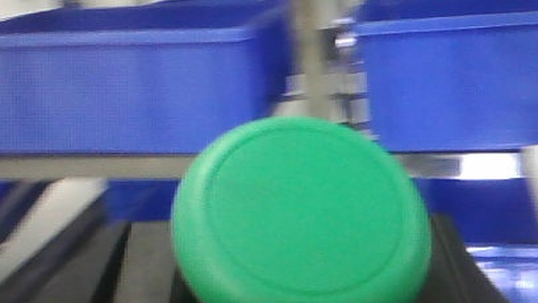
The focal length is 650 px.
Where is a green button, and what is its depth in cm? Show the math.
Pixel: (299, 229)
Opposite edges: (200, 302), (401, 168)
Size in the image = sqrt((401 - 200)**2 + (302 - 168)**2) = 242 px
Physical size ~ 3.4 cm
Distance = focal length * physical size / size in the image = 650 * 3.4 / 242 = 9.1 cm
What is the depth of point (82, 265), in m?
0.099
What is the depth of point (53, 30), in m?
1.191
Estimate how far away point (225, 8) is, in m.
1.146
